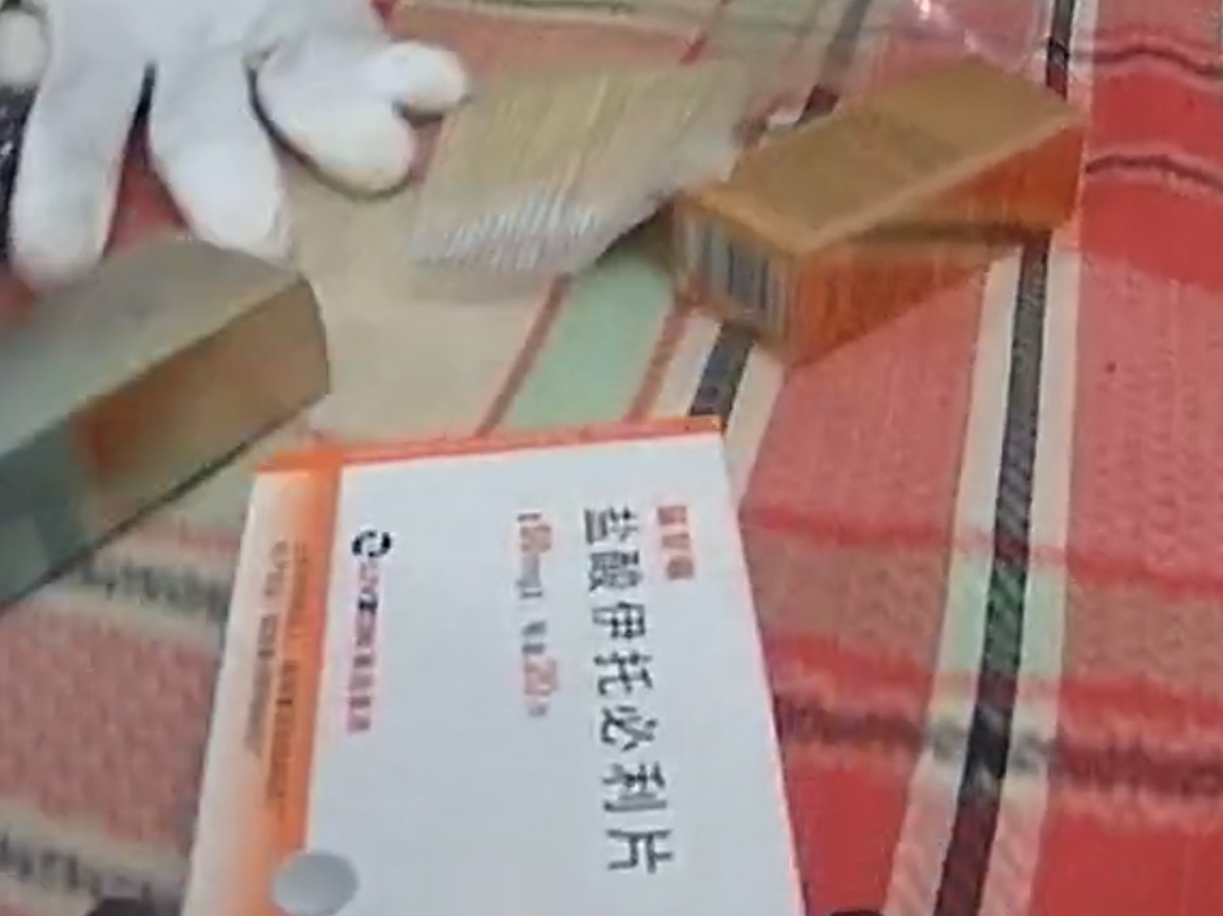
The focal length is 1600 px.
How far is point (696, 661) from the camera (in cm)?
16.2
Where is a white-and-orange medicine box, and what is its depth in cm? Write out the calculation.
Location: (516, 835)
Edge pixels: (185, 885), (792, 833)
Span in the image = sqrt((792 - 185)^2 + (885 - 833)^2) = 609 px
Real span ≈ 5.7 cm
Depth = focal length * real span / span in the image = 1600 * 5.7 / 609 = 15.0 cm
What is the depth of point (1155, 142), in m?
0.312
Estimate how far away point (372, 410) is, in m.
0.264
